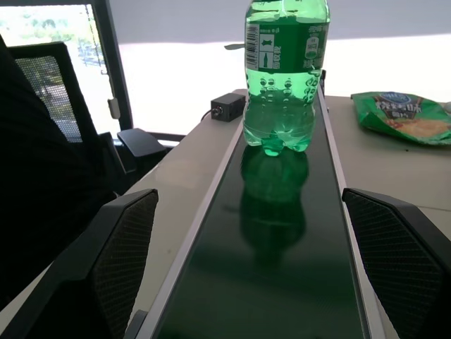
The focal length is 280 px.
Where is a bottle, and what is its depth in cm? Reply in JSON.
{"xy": [285, 30], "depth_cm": 19.3}
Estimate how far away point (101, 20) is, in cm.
100.4
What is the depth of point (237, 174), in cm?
22.0
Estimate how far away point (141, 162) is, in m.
0.634
